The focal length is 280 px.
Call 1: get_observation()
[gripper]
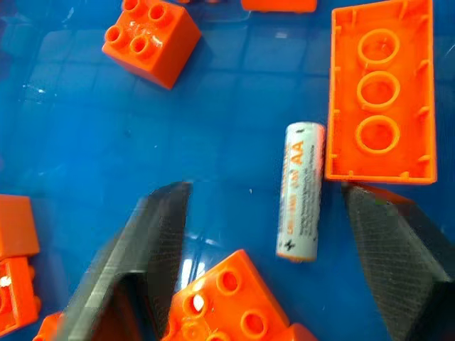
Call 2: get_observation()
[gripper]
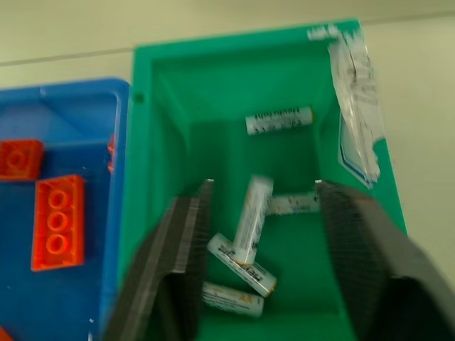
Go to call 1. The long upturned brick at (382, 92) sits ninety-three millimetres from the camera.
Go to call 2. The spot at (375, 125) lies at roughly one hundred thirty millimetres from the camera.
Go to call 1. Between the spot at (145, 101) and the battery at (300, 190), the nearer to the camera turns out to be the battery at (300, 190).
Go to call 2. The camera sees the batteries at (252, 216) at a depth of one hundred eighty-eight millimetres.
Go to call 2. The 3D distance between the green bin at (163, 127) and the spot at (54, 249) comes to one hundred eighteen millimetres.
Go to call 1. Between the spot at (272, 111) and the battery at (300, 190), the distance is forty-two millimetres.
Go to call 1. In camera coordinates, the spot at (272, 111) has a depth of one hundred twenty-four millimetres.
